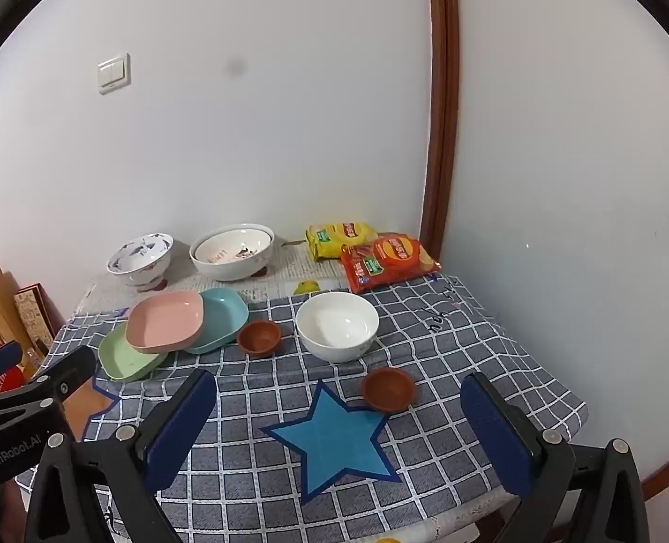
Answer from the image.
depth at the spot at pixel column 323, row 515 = 0.229 m
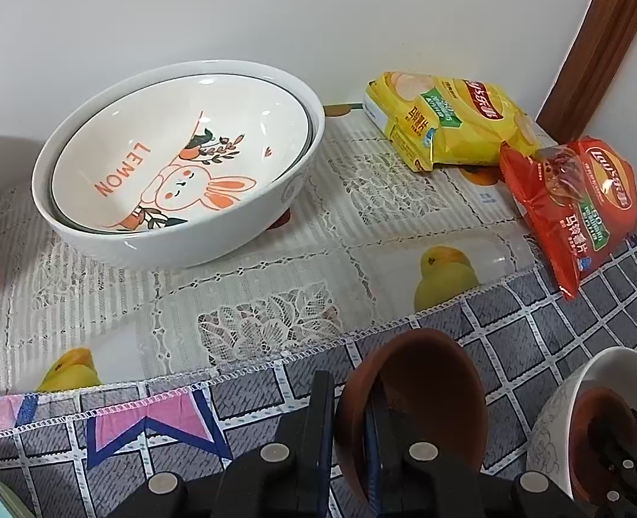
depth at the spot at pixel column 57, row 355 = 0.176 m
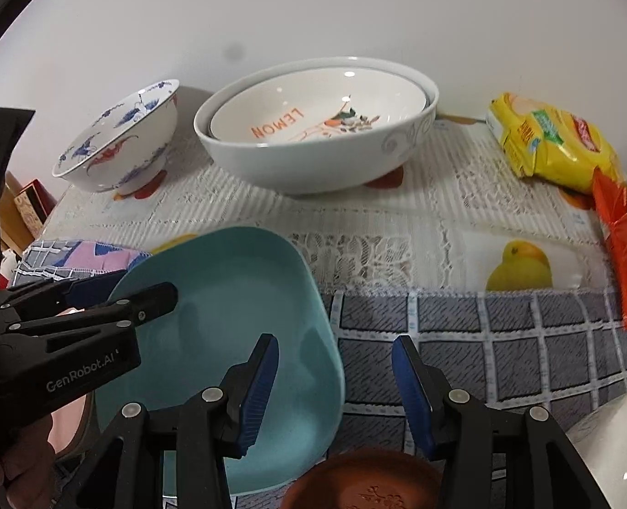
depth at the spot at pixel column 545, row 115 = 0.174 m
